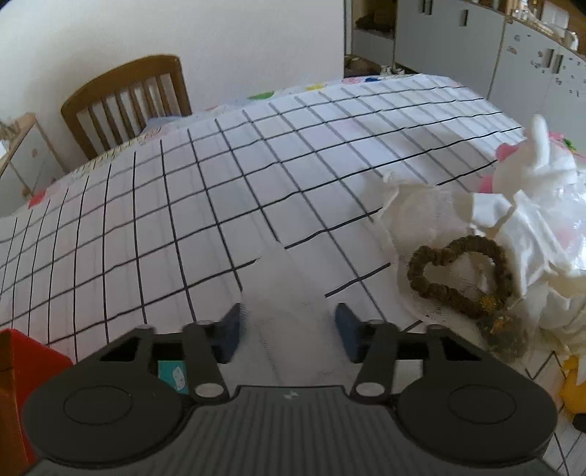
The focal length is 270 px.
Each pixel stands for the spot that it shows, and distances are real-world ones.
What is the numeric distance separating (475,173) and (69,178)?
0.529 meters

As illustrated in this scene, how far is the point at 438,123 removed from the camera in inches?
11.82

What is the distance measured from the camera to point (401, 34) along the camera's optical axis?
1.727m

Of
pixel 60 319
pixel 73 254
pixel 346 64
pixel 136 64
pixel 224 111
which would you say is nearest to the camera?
pixel 60 319

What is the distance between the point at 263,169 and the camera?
258mm

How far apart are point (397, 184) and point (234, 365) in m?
0.183

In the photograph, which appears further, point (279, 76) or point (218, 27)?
point (279, 76)

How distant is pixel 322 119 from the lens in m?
0.306

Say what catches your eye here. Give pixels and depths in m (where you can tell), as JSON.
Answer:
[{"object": "red box", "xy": [22, 366]}, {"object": "crumpled white cloth", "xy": [505, 219], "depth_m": 0.152}, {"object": "checked tablecloth", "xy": [183, 205], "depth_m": 0.237}]

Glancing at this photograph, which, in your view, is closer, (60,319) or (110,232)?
(60,319)

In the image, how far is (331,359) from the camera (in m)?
0.154

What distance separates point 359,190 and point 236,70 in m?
0.930

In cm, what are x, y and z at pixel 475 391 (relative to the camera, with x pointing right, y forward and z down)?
(4.6, 4.9, 3.7)

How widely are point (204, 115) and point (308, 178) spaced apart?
201 millimetres

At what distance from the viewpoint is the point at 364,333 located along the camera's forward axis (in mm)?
96

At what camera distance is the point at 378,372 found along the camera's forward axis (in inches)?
2.57

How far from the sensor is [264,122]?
12.14 inches

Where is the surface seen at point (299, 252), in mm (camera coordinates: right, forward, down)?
(7, 200, 6)
